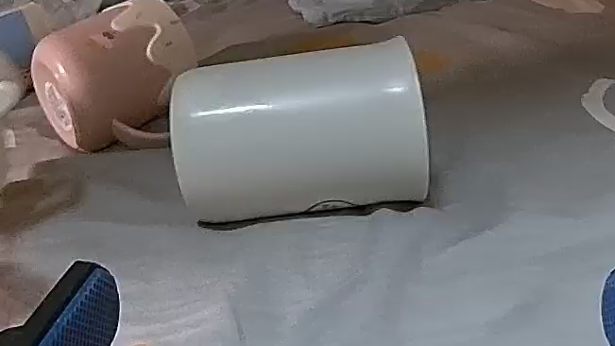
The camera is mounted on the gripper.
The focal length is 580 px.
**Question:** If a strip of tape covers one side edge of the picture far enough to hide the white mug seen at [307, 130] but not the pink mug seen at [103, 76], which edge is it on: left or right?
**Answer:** right

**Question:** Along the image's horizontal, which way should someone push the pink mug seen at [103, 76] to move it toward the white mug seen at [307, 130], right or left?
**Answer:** right

